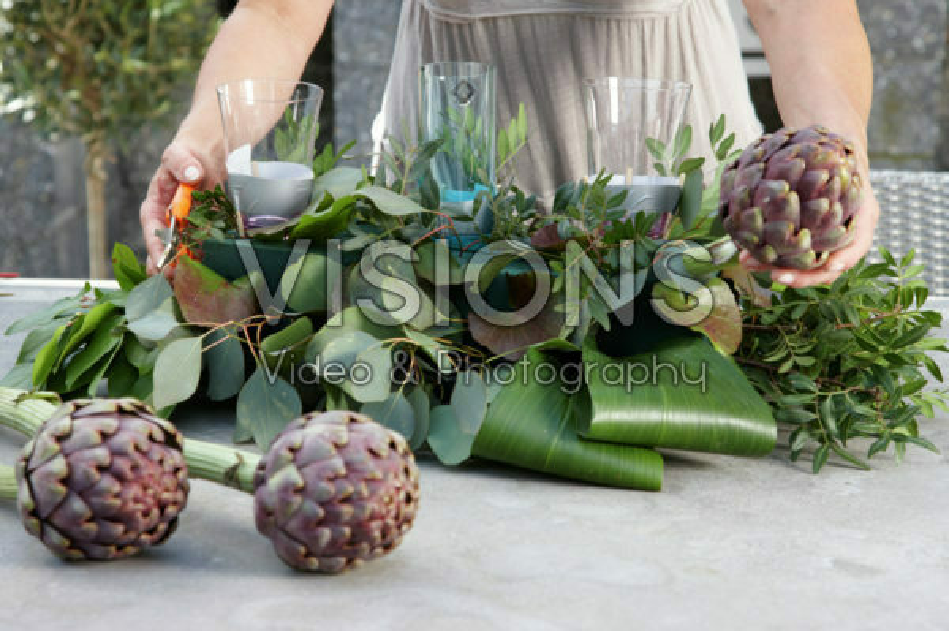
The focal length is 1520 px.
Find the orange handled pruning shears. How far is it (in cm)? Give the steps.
Position in the image: (176, 222)
Opposite edges: (163, 268), (185, 184)
Size in pixels = sqrt((185 - 163)^2 + (268 - 184)^2) = 87 px
Physical size ≈ 7.2 cm
Depth = focal length * physical size / size in pixels = 1520 * 7.2 / 87 = 125.8 cm
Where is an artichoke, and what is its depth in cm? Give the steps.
Position in the image: (102, 479)
Opposite edges: (19, 511), (182, 446)
Size in pixels = sqrt((182 - 19)^2 + (511 - 446)^2) = 175 px
Physical size ≈ 10.1 cm
Depth = focal length * physical size / size in pixels = 1520 * 10.1 / 175 = 87.7 cm
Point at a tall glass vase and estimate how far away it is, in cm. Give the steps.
Position in the image: (459, 128)
Opposite edges: (454, 62), (467, 214)
Size in pixels = sqrt((467 - 454)^2 + (214 - 62)^2) = 153 px
Physical size ≈ 11.6 cm
Depth = focal length * physical size / size in pixels = 1520 * 11.6 / 153 = 115.2 cm
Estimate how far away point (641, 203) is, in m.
1.113
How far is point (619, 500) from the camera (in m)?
1.007
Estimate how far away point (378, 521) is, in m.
0.854
